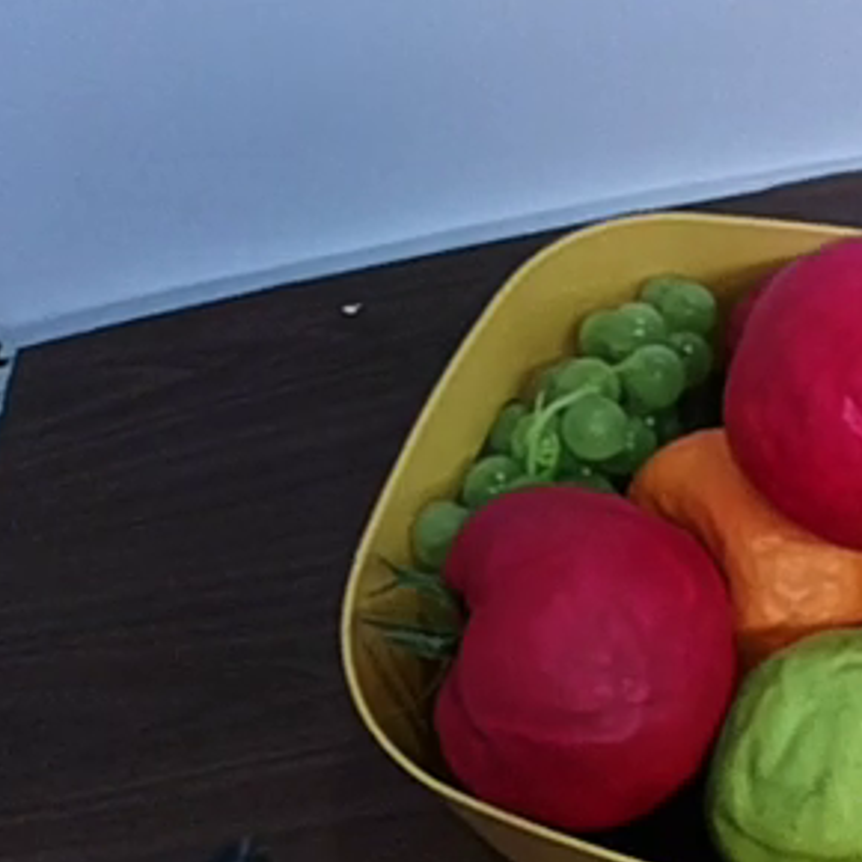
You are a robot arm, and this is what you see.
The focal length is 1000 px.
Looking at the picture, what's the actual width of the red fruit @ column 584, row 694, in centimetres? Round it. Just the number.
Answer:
6
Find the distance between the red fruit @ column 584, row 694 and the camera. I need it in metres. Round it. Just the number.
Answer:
0.19
